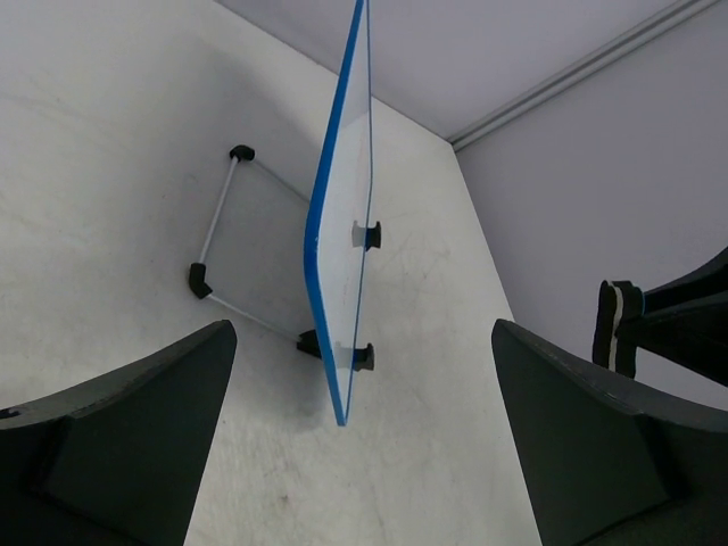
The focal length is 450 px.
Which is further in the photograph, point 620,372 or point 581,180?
point 581,180

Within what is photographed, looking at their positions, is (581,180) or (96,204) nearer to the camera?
(96,204)

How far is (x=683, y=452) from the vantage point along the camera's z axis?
6.1 centimetres

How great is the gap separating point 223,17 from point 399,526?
0.518 meters

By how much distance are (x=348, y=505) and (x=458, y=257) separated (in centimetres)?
45.8

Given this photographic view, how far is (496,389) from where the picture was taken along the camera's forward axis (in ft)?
2.089

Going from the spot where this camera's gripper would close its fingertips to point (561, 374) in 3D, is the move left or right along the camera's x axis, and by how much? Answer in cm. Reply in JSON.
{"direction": "right", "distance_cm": 4.5}

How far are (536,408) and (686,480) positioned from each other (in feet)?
0.177

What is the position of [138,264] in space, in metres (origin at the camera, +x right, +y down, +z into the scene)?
(-0.146, -0.010, 0.285)

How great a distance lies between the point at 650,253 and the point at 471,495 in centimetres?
52.2

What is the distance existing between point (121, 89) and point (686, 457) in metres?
0.382

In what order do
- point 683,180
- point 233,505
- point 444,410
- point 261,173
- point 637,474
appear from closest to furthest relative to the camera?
point 637,474 < point 233,505 < point 261,173 < point 444,410 < point 683,180

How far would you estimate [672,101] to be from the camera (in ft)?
2.386

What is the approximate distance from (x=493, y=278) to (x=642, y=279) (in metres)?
0.243

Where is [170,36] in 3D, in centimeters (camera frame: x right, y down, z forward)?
(-17.0, -21.0, 38.2)

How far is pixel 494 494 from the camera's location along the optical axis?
52.2cm

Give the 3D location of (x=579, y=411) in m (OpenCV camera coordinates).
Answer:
(0.043, 0.027, 0.090)

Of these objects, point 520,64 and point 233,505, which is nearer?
point 233,505

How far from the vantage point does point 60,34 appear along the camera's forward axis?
30.3cm

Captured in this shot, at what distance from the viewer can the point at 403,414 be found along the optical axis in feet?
1.447

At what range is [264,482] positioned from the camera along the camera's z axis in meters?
0.297

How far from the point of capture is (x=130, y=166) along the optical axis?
0.306 meters

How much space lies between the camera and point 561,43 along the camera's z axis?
0.723 m

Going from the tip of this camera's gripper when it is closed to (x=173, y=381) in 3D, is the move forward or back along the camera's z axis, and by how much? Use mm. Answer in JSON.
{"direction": "back", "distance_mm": 44}

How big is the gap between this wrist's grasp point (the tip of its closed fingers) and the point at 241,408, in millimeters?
190

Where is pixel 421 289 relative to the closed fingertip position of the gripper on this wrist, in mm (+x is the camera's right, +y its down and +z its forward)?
(72, -5, 428)

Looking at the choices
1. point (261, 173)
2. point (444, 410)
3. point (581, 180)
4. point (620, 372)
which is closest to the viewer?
point (620, 372)
